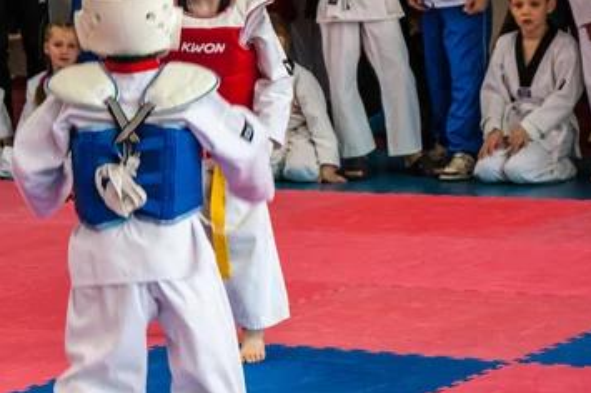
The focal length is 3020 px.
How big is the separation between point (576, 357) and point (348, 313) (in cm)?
162

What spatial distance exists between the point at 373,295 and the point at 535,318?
1081 millimetres

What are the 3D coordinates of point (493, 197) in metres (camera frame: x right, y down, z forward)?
(1.11, 0.00, 16.95)

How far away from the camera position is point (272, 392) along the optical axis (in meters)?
10.1

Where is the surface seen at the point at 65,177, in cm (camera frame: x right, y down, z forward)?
(-60, -5, 785)

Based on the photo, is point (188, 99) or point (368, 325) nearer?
point (188, 99)

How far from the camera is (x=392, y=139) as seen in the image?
1867 cm

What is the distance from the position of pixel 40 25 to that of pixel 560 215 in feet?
18.6

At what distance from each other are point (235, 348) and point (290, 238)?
739 cm

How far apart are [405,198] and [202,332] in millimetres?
9436

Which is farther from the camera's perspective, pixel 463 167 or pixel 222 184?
pixel 463 167

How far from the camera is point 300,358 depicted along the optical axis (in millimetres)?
10968

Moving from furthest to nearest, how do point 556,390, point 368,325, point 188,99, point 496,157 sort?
1. point 496,157
2. point 368,325
3. point 556,390
4. point 188,99

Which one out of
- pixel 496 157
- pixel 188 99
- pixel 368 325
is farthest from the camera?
pixel 496 157

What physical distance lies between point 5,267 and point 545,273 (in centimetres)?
262

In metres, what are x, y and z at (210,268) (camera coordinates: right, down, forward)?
(-0.22, 0.18, 7.70)

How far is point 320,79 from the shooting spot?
20.8m

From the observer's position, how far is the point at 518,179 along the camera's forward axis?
1764 cm

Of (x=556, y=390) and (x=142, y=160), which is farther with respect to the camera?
(x=556, y=390)

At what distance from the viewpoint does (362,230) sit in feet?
50.3

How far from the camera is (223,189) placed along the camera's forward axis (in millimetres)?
10142

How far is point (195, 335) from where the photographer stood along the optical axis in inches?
296

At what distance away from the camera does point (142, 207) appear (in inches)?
295
